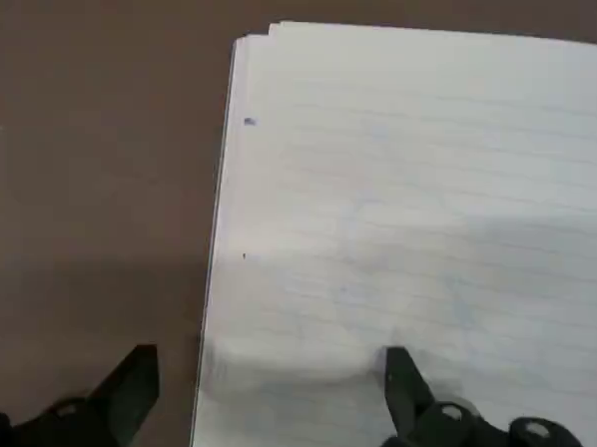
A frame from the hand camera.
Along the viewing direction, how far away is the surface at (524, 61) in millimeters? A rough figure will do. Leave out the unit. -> 141
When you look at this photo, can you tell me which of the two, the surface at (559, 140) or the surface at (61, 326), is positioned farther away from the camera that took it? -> surface at (61, 326)
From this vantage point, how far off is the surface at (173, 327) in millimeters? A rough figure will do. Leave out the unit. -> 158
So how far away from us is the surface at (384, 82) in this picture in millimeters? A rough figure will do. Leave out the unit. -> 147
